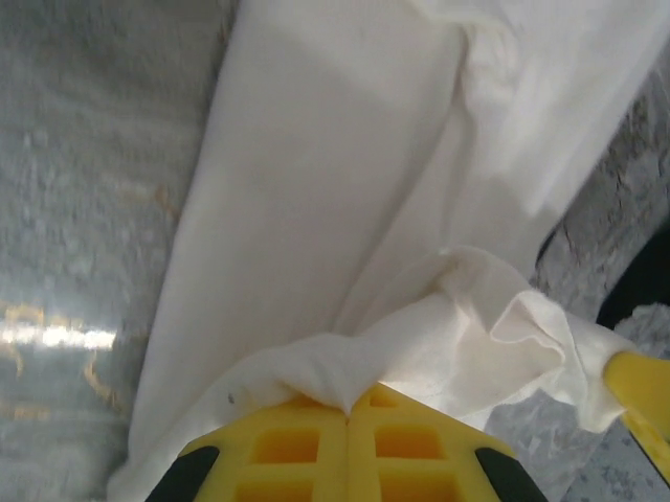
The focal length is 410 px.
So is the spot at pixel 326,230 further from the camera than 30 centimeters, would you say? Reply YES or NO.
NO.
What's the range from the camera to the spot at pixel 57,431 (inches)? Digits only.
5.7
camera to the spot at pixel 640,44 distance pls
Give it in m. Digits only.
0.210
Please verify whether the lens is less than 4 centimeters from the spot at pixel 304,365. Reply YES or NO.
NO.
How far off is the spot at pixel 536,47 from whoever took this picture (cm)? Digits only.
17.9
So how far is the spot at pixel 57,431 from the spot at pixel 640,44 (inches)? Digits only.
12.4
